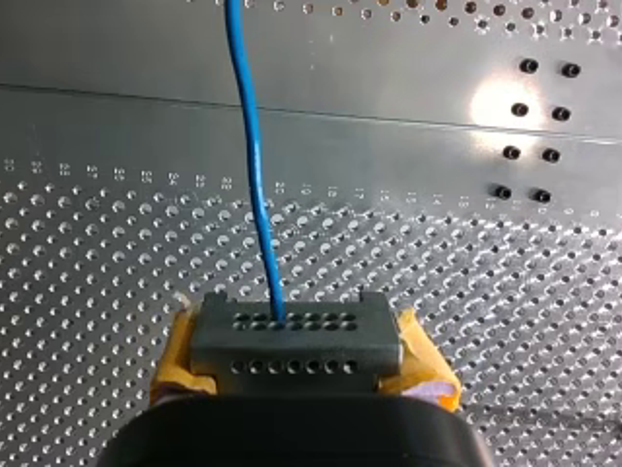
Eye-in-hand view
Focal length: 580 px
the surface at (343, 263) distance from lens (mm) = 460
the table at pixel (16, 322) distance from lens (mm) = 463
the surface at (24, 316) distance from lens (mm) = 459
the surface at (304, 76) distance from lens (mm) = 419
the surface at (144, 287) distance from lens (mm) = 457
